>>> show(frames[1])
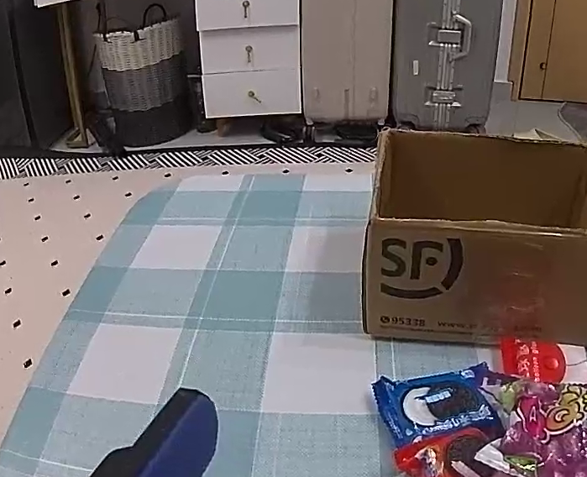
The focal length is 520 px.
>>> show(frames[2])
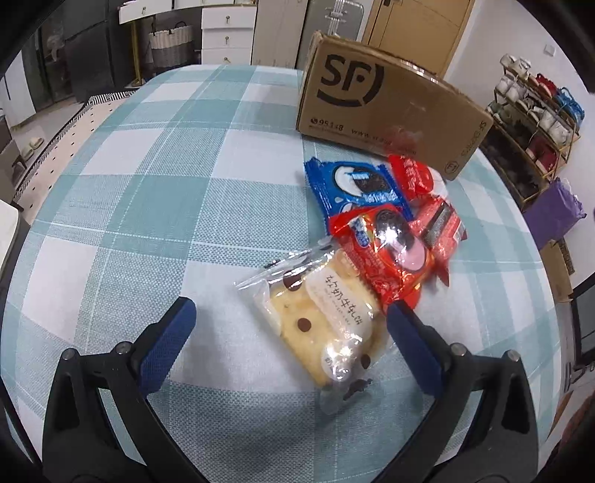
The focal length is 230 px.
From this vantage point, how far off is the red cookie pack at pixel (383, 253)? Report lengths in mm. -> 123
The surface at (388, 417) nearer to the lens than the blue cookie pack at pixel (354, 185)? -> Yes
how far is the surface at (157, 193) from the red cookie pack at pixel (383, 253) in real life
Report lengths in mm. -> 164
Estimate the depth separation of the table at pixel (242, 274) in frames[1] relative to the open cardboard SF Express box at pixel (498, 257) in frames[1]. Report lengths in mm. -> 150
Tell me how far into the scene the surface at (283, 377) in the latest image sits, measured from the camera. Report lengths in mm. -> 103
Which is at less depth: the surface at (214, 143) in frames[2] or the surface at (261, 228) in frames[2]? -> surface at (261, 228) in frames[2]
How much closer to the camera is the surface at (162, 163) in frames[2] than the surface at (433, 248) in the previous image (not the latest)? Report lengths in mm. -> 148
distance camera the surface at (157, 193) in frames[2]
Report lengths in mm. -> 155
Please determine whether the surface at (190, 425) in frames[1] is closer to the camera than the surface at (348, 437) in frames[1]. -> Yes
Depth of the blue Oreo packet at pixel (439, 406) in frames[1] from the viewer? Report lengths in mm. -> 291
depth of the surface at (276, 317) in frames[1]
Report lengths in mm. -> 412
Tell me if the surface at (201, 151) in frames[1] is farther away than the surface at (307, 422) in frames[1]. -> Yes
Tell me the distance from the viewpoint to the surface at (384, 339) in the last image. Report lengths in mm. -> 106
